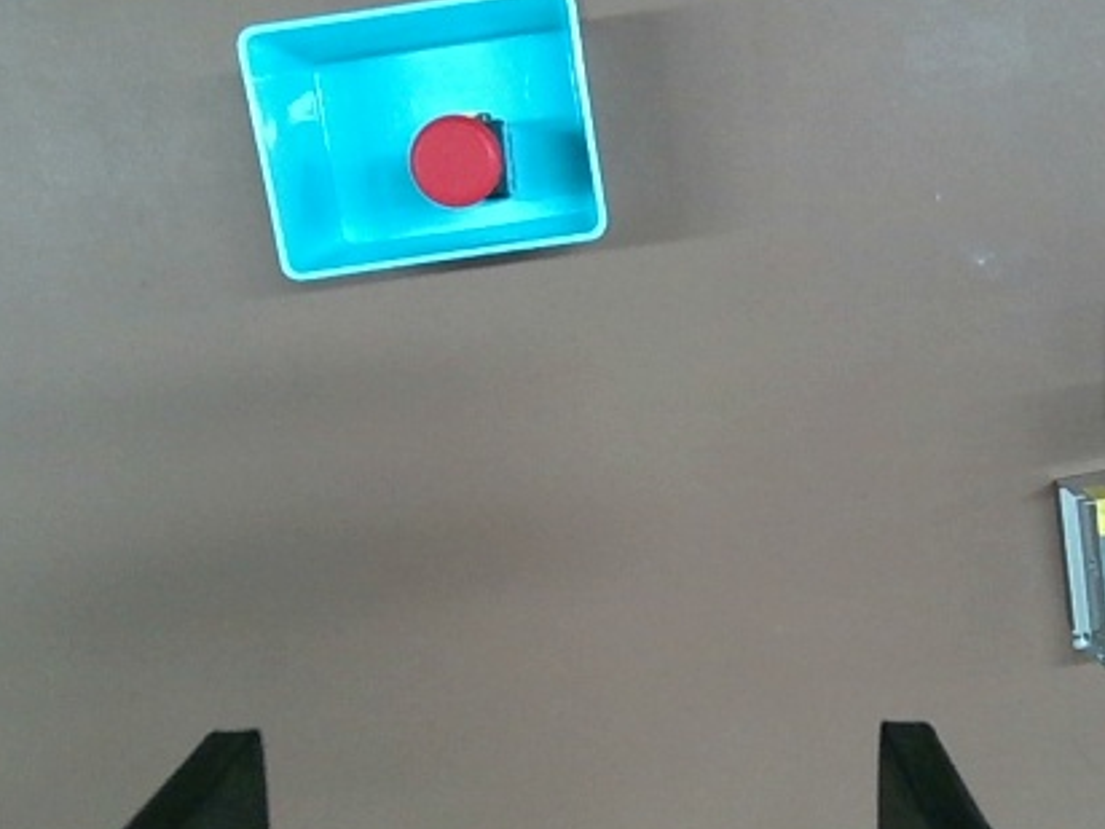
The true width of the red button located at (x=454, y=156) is 1.5 in.
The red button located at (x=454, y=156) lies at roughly 17.3 in from the camera.
